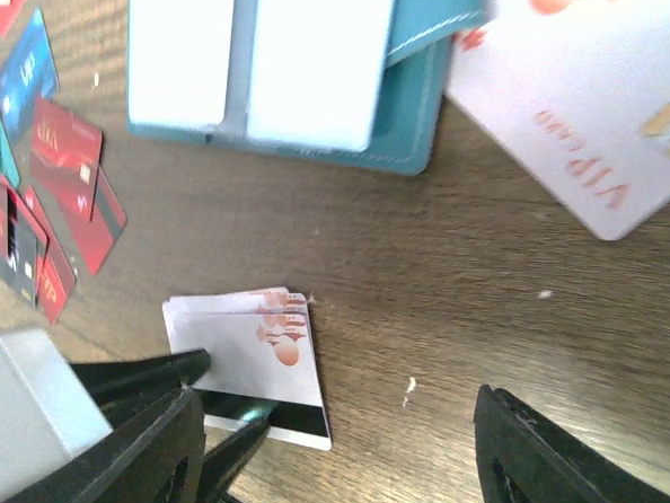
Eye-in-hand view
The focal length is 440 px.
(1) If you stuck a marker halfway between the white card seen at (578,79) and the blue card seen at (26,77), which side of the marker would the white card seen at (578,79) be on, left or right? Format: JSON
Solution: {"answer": "right"}
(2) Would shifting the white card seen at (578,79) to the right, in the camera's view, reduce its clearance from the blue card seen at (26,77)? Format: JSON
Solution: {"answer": "no"}
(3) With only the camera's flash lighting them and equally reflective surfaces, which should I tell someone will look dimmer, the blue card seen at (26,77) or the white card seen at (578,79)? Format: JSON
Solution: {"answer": "the blue card"}
